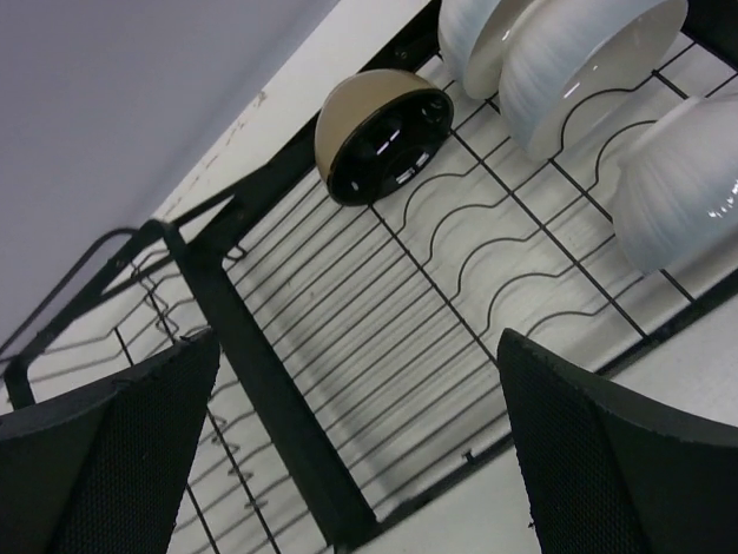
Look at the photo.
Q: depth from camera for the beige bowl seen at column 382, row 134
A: 0.366 m
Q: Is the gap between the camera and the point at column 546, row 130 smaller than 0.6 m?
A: yes
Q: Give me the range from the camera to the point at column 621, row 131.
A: 0.327 m
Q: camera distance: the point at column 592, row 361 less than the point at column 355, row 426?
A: yes
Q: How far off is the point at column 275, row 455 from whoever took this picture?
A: 0.419 m
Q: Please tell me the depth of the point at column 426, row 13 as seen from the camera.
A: 0.371 m
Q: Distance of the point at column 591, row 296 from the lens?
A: 0.330 m
